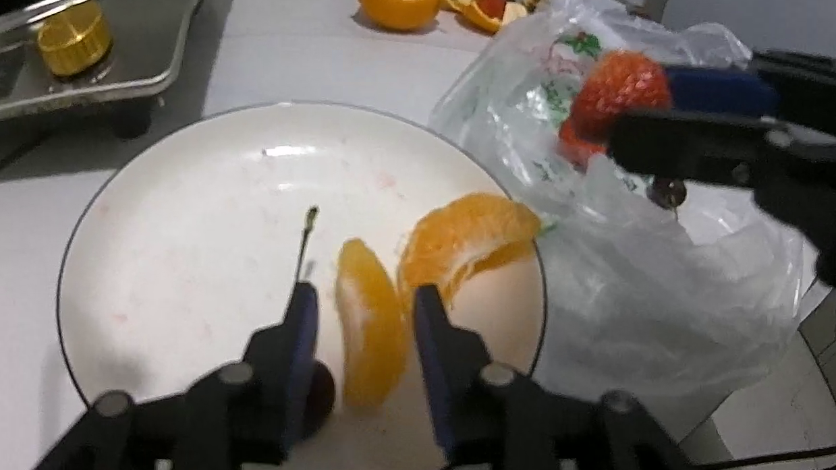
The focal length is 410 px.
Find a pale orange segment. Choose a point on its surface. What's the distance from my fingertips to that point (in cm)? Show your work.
Where the fingertips would meet: pixel (361, 302), depth ≈ 13.1 cm
Pale orange segment: pixel (478, 231), depth ≈ 15.2 cm
Forward = object depth - fingertip depth = 15.2 - 13.1 = 2.1 cm
Right of the fingertips ≈ 4.4 cm
Down from the fingertips ≈ -2.1 cm
Straight-line distance = √(forward² + right² + down²) = √(2.1² + 4.4² + (-2.1)²) = 5.3 cm
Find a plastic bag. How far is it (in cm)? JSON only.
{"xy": [662, 305], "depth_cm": 16.9}
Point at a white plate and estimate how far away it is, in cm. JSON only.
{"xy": [182, 253], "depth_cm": 16.8}
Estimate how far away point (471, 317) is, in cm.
15.3
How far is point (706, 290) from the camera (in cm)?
17.7
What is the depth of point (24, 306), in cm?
14.3
